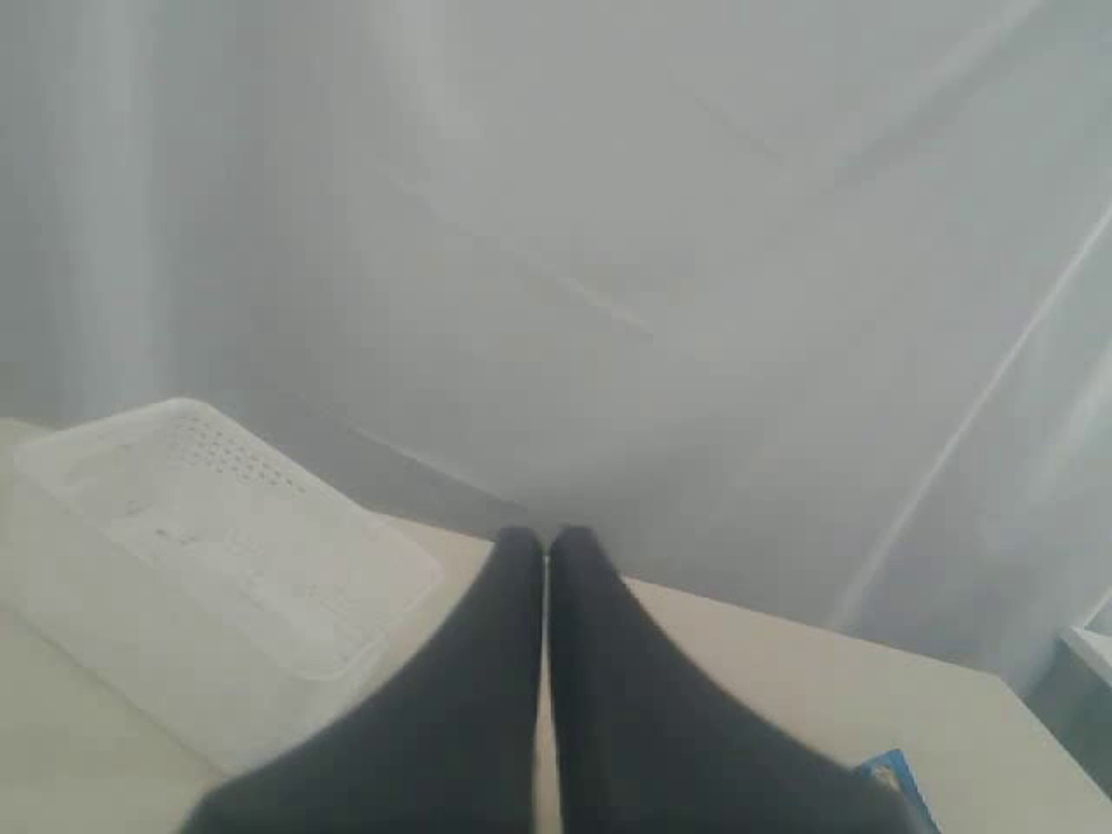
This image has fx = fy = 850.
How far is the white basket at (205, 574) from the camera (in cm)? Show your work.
True span ≈ 18.6 cm
Edges: (113, 683), (272, 449)
Apparent span = sqrt((272 - 113)^2 + (683 - 449)^2) = 283 px
Distance from the camera = focal length * true span / apparent span = 850 * 18.6 / 283 = 55.9 cm
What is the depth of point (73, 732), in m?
0.45
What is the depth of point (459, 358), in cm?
102.8
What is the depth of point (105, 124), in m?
0.78
